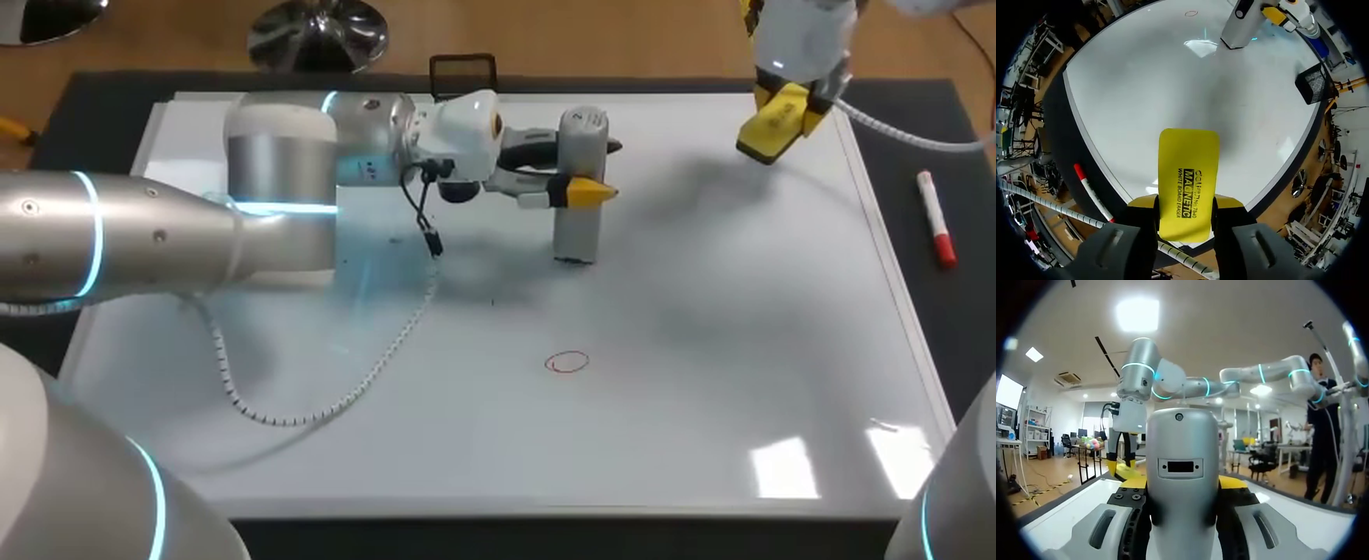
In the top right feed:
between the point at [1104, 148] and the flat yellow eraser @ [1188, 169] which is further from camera point at [1104, 148]
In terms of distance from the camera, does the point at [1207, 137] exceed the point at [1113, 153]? No.
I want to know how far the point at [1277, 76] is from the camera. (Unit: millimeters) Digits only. 186
